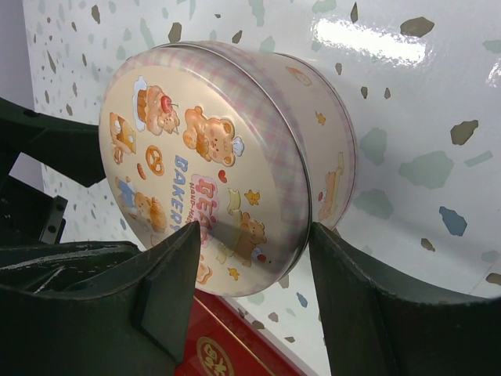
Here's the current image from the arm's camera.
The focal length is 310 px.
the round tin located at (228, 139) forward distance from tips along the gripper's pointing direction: 1.3cm
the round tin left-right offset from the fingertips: left by 1.0cm
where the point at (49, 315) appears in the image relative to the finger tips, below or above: below
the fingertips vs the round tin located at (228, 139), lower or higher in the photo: lower
